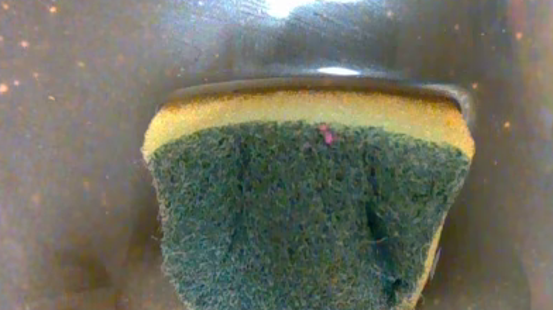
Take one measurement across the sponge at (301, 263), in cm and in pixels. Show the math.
Actual size ~ 5.0 cm
Endpoints: (163, 265), (430, 263)
Size in pixels = sqrt((430 - 163)**2 + (265 - 263)**2) = 267 px
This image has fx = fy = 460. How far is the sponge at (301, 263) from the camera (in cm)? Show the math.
Distance from the camera = focal length * actual size / size in pixels = 460 * 5.0 / 267 = 8.6 cm
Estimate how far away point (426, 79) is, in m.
0.090
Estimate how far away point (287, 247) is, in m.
0.084
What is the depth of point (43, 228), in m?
0.096
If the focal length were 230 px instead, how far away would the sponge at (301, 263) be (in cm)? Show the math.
Distance from the camera = focal length * actual size / size in pixels = 230 * 5.0 / 267 = 4.3 cm
